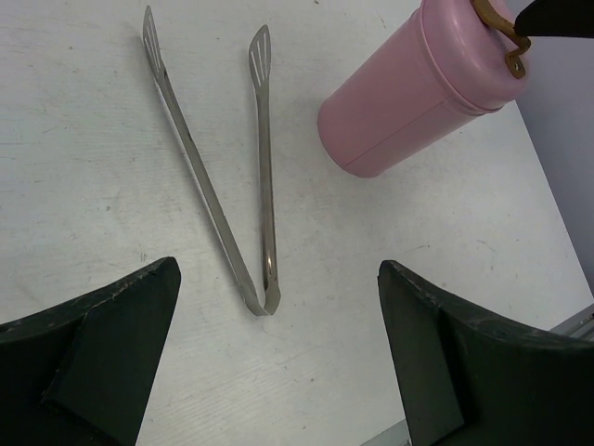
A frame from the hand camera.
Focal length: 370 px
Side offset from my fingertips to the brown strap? right 14.9 cm
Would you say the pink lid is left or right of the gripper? right
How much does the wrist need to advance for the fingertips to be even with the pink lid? approx. 17.3 cm
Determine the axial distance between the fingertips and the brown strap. approx. 20.5 cm
